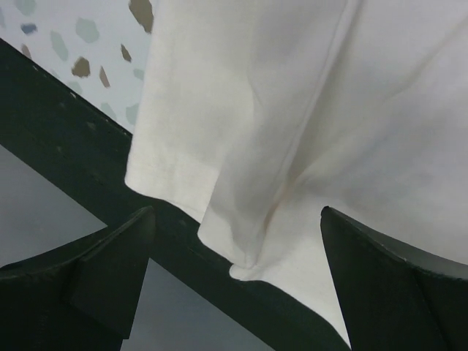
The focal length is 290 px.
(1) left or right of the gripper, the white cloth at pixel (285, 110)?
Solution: right
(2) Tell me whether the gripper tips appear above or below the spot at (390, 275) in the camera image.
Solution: above
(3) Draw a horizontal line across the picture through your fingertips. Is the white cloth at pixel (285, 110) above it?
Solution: yes
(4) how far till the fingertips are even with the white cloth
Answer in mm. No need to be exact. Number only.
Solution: 43
